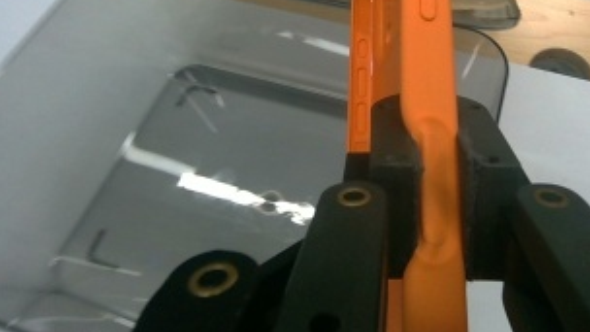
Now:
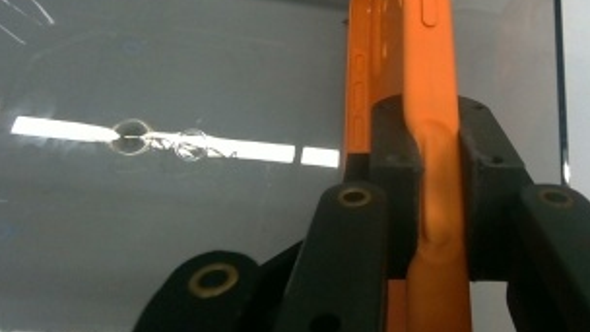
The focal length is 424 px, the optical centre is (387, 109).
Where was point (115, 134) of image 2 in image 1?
[261, 200]
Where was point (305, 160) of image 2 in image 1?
hidden
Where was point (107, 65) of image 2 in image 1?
[264, 157]
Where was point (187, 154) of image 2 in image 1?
[299, 218]
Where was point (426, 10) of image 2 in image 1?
moved
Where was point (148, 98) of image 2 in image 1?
[283, 179]
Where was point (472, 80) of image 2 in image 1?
hidden
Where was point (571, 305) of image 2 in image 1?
on the gripper
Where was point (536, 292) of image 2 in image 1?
on the gripper
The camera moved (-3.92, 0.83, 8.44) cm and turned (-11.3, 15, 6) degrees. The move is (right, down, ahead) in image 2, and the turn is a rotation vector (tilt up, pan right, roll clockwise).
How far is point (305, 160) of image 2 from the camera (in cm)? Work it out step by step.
In image 1: hidden, so can't triangulate
Depth by eye: about 16.5 cm
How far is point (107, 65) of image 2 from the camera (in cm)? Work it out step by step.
In image 1: (264, 157)
Lens distortion: small
Corrected for the turn = (264, 157) rotated by (11.3, -15, -6) degrees = (134, 94)
Disparity in y = 94 - 65 = 29 px
Pixels from centre = 94 - 109 = -15 px
Depth = (focal length * move down - pixels from centre * move ahead) / disparity = (424 * 0.83 - (-15) * 8.44) / 29 = (351.92 - (-126.6)) / 29 = 478.52 / 29 = 16.5 cm
